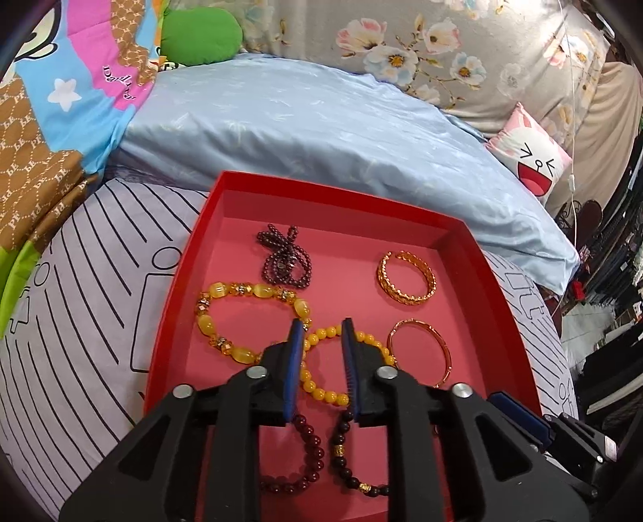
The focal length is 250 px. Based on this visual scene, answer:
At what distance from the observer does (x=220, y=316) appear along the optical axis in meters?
0.152

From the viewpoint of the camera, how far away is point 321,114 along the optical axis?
0.366 m

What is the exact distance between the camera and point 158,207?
0.645 feet

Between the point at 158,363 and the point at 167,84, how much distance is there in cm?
55.1

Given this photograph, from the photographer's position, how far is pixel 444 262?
245 millimetres

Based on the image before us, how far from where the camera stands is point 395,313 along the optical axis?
0.628 ft

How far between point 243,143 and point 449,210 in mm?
311

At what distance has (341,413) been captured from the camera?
130 millimetres

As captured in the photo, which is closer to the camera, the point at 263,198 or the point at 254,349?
the point at 254,349

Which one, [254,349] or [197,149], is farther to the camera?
[197,149]

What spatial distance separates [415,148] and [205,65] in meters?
0.714

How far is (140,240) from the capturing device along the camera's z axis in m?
0.169

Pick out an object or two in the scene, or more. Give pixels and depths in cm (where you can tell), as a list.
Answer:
- chunky amber bracelet (217, 317)
- dark red bracelet (312, 454)
- woven gold cuff (406, 277): 22.0 cm
- brown bead bracelet (342, 454)
- red tray (480, 294): 19.4 cm
- thin gold bangle (422, 345)

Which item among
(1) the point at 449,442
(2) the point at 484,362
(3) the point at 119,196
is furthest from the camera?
(3) the point at 119,196

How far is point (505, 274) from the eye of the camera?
0.920ft

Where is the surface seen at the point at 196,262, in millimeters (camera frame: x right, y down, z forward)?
(-79, 1, 143)

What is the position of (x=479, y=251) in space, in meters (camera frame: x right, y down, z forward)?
(0.152, -0.009, 0.202)

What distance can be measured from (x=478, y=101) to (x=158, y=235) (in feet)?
4.132
